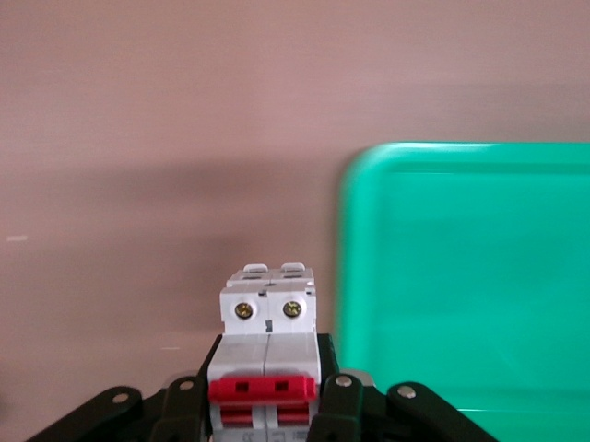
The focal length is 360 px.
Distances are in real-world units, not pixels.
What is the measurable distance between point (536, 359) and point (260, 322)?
296 mm

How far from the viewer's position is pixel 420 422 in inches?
3.72

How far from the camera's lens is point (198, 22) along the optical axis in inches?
9.96

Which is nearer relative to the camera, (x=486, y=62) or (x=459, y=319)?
(x=486, y=62)

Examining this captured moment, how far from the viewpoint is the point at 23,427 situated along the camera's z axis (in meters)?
0.335

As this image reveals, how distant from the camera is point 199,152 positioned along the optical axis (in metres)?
0.274

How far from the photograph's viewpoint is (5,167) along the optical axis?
28.0 centimetres

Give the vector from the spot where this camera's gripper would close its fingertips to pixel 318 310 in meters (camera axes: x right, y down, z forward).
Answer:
(0.029, 0.015, 0.137)

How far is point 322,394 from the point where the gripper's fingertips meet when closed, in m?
0.053

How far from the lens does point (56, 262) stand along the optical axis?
29.7 cm

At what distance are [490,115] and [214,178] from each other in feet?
0.700

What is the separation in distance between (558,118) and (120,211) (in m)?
0.343

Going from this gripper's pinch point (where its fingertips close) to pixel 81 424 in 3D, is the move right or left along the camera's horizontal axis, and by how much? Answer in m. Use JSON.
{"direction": "left", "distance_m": 0.048}

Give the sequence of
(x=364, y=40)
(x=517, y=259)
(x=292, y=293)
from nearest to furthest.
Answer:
1. (x=292, y=293)
2. (x=364, y=40)
3. (x=517, y=259)

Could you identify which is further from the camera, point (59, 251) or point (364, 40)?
point (59, 251)

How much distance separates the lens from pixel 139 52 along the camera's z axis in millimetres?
259

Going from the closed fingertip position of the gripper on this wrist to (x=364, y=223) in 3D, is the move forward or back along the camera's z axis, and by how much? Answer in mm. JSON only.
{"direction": "forward", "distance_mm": 110}

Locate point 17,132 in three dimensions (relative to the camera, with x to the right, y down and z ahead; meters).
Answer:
(-0.216, -0.070, 0.273)

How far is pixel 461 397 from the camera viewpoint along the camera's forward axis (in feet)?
1.040

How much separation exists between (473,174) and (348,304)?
13.9cm

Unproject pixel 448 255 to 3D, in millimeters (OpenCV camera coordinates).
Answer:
(122, 27, 288)

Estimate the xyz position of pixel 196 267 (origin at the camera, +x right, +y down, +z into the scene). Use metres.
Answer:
(-0.083, 0.037, 0.295)

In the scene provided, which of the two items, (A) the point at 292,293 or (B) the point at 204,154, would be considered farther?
(B) the point at 204,154

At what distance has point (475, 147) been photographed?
0.822 ft

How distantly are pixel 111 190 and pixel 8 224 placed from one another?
0.093 m

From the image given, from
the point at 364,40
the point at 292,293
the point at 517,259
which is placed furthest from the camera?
the point at 517,259

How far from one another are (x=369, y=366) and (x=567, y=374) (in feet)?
0.568
